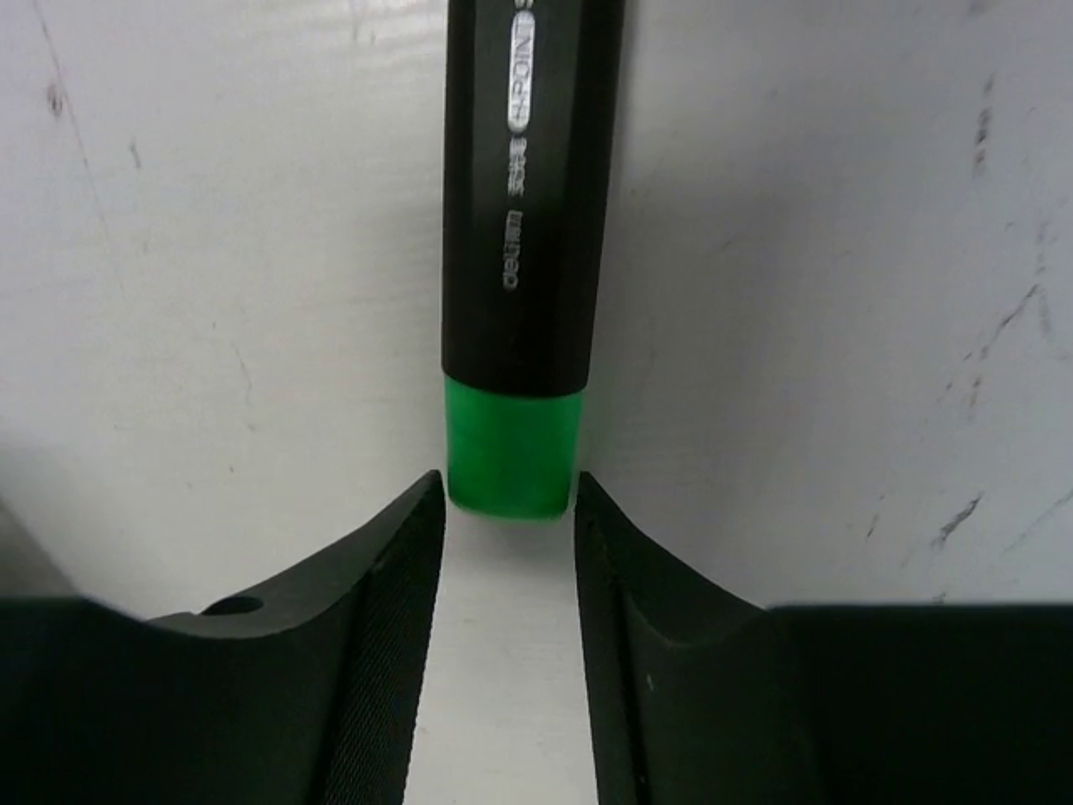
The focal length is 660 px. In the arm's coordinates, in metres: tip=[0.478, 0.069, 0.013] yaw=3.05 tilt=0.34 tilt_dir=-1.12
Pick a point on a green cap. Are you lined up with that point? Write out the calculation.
Green cap: at (512, 445)
Going straight down, the gripper lands at: (509, 485)
Offset right in the image: about 0.004 m
Offset up in the image: about 0.023 m
Image right, in the arm's axes = (cos(yaw), sin(yaw)) = (cos(3.05), sin(3.05)) = (-0.996, 0.091)
Image up, in the arm's axes = (-sin(yaw), cos(yaw)) = (-0.091, -0.996)
Move = offset right * image right + offset up * image up = 0.004 * (-0.996, 0.091) + 0.023 * (-0.091, -0.996) = (-0.006, -0.023) m
Target = tip + move = (0.478, 0.069) + (-0.006, -0.023) = (0.472, 0.046) m
Distance to move = sqrt((-0.006)^2 + (-0.023)^2) = 0.024 m
Lined up (within 0.02 m)? 0.024 >= 0.02, so no
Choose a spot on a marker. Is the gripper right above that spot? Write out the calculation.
Marker: at (530, 62)
Going straight down, the gripper lands at: (509, 485)
Offset right in the image: about 0.007 m
Offset up in the image: about 0.087 m
Image right, in the arm's axes = (cos(yaw), sin(yaw)) = (cos(3.05), sin(3.05)) = (-0.996, 0.091)
Image up, in the arm's axes = (-sin(yaw), cos(yaw)) = (-0.091, -0.996)
Move = offset right * image right + offset up * image up = 0.007 * (-0.996, 0.091) + 0.087 * (-0.091, -0.996) = (-0.015, -0.086) m
Target = tip + move = (0.478, 0.069) + (-0.015, -0.086) = (0.463, -0.017) m
Distance to move = sqrt((-0.015)^2 + (-0.086)^2) = 0.087 m
Lined up (within 0.02 m)? 0.087 >= 0.02, so no
